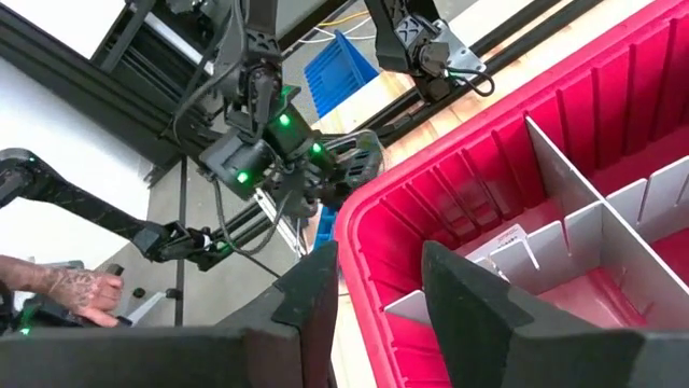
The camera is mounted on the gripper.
pixel 502,183 range from camera: 38.8cm
pixel 88,209 camera depth: 58.7cm
z offset pixel 113,18 from pixel 81,79: 165.5cm
